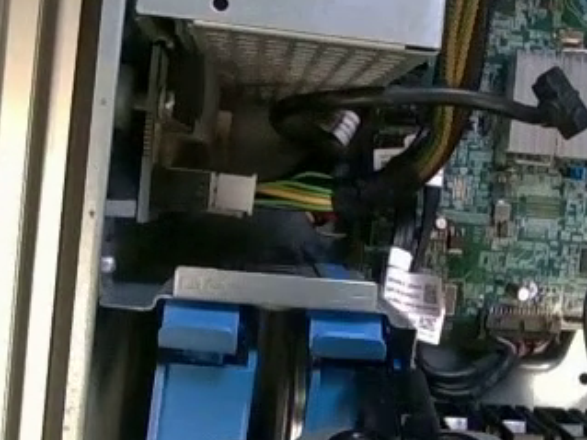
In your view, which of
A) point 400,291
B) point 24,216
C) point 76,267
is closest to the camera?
point 76,267

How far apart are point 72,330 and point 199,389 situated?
0.032 metres

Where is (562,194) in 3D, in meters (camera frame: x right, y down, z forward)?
(0.116, -0.011, 0.305)

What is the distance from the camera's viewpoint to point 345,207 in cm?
23.1

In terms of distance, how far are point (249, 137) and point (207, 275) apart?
0.146m

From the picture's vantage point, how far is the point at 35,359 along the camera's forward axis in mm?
320

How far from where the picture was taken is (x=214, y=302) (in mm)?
162

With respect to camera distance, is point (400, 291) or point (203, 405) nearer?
point (203, 405)

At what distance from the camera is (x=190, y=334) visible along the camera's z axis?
0.510ft

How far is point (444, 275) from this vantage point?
1.004 feet

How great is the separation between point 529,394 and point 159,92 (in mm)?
235

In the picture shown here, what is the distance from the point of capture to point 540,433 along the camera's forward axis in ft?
0.779

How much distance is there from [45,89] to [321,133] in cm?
12.1

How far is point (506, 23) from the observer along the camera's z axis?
0.297 m

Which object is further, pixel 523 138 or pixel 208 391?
pixel 523 138

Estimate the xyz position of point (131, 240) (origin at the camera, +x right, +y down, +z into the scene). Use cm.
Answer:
(-3.7, 0.4, 16.7)

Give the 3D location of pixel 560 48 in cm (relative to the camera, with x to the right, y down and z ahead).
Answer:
(11.3, -7.3, 29.9)

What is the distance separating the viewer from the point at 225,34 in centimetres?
15.3

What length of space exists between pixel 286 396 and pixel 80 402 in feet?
0.166

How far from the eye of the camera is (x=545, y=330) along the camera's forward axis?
1.013 feet

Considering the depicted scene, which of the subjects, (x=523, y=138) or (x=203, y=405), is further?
(x=523, y=138)

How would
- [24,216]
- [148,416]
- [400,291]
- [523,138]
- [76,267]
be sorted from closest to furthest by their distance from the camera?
[76,267] < [148,416] < [400,291] < [523,138] < [24,216]

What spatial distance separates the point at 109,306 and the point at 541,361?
23.6 cm
